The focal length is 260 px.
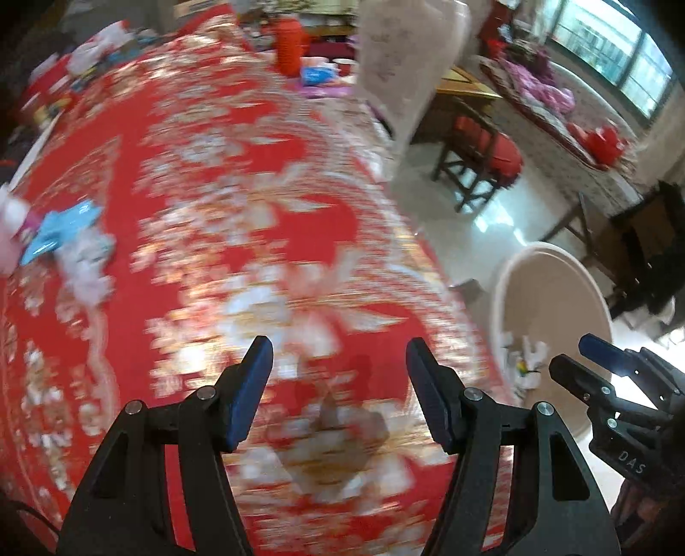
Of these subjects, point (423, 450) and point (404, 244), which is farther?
point (404, 244)

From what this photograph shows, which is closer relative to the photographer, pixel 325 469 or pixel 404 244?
pixel 325 469

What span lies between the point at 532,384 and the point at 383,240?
0.420 m

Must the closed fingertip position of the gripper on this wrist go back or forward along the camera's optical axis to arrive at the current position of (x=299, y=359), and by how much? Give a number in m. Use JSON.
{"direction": "forward", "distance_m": 0.027}

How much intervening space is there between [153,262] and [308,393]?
0.528 feet

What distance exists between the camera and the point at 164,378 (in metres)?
0.143

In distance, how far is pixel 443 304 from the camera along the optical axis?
179mm

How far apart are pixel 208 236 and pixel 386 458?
205mm

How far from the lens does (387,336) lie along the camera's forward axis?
0.166 m

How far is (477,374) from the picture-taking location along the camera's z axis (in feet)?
0.514

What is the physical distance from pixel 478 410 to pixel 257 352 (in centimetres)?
8.2

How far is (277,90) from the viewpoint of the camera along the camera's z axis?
30.5cm

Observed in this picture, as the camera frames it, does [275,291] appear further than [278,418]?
Yes

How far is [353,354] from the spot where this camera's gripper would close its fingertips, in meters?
0.033

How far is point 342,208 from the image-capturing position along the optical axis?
20.9 cm

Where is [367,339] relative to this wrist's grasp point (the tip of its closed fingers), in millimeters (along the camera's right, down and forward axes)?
(19, 3, 34)

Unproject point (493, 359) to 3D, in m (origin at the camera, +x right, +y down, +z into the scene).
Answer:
(0.116, 0.059, 0.167)

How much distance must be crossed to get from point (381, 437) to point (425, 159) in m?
1.625

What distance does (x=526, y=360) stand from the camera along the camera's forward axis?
373 millimetres

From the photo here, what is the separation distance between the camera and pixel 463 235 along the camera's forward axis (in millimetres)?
1223

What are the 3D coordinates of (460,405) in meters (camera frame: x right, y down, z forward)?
(0.039, 0.040, 0.071)

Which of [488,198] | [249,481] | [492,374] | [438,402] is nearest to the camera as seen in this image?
[438,402]

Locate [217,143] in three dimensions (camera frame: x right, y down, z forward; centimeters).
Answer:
(-13.5, -15.2, 24.4)

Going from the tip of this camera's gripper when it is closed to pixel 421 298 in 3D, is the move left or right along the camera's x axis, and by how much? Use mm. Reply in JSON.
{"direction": "right", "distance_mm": 59}

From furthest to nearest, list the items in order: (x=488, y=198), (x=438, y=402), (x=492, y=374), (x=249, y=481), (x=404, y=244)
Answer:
(x=488, y=198), (x=404, y=244), (x=492, y=374), (x=249, y=481), (x=438, y=402)

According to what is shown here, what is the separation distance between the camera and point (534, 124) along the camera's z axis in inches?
56.86

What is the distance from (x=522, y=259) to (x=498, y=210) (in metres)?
1.341
